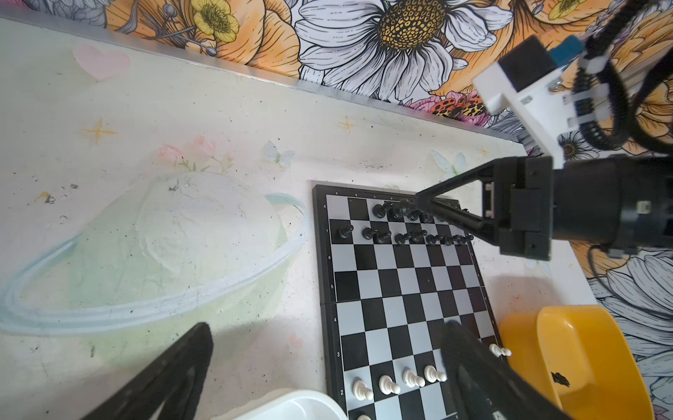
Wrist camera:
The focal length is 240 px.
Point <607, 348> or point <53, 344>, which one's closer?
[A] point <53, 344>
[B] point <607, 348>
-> A
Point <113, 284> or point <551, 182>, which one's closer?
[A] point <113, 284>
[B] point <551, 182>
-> B
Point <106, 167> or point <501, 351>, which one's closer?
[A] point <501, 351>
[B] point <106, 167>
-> B
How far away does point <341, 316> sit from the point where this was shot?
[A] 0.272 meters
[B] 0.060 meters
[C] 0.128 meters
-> A
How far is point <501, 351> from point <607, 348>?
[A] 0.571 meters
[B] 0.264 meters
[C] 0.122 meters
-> B
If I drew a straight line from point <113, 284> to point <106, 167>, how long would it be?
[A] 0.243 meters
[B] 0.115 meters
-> B
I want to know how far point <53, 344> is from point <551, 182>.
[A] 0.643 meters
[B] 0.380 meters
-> B
